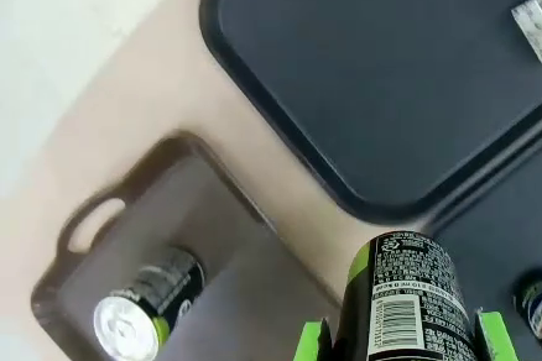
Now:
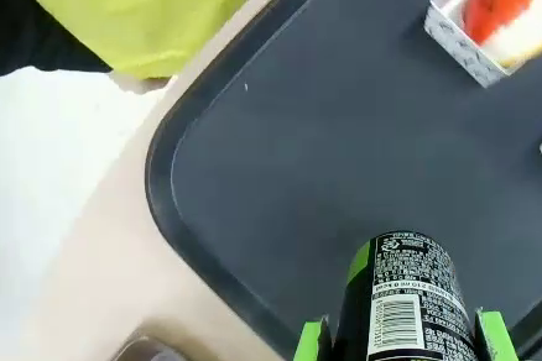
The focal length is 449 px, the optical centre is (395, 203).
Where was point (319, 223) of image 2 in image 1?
[338, 49]
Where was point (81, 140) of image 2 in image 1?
[73, 44]
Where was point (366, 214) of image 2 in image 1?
[375, 45]
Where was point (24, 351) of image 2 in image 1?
[41, 178]
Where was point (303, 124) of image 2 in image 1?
out of view
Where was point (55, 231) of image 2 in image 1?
[38, 134]
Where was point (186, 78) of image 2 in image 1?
out of view
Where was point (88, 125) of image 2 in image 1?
[82, 30]
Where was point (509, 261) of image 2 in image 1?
[482, 96]
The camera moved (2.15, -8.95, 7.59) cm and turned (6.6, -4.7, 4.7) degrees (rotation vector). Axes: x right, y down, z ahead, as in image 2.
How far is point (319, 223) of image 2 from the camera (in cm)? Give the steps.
Match in image 1: (338, 49)
Lens distortion: too large to triangulate
Depth ~ 27.1 cm
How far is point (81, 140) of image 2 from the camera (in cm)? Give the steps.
Match in image 1: (73, 44)
Lens distortion: too large to triangulate
Depth ~ 113.2 cm
